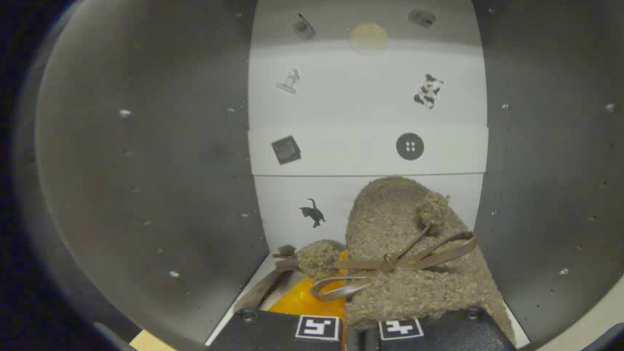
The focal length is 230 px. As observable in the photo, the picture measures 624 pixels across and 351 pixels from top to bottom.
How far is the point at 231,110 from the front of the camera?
0.897 ft

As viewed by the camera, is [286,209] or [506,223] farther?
[286,209]

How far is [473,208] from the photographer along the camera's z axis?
11.18 inches

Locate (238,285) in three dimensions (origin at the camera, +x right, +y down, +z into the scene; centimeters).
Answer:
(-10.4, 16.5, 26.5)

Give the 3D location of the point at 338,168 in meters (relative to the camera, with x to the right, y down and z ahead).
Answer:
(0.035, -0.010, 0.311)

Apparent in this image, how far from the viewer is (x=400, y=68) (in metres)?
0.260

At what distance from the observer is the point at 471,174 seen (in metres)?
0.272

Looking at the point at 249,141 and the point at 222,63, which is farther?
the point at 249,141

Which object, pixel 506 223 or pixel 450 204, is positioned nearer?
pixel 506 223

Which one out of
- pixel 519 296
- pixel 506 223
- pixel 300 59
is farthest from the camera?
pixel 300 59

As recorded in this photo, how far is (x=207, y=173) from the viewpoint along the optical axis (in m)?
0.235

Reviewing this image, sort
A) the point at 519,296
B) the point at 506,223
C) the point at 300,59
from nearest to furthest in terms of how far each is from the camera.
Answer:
1. the point at 519,296
2. the point at 506,223
3. the point at 300,59

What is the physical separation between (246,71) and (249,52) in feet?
0.124

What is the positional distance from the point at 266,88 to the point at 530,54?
1.109 feet

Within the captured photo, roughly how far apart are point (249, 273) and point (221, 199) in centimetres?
13.3

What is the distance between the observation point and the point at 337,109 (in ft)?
0.958

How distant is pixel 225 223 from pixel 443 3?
1.537 ft

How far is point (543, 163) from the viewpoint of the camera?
143 mm

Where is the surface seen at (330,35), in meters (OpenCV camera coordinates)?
(0.016, -0.222, 0.269)

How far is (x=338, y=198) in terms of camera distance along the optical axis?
32.2 cm

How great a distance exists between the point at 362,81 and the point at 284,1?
0.686 feet

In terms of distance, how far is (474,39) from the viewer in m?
0.219

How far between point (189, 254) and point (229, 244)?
74 mm
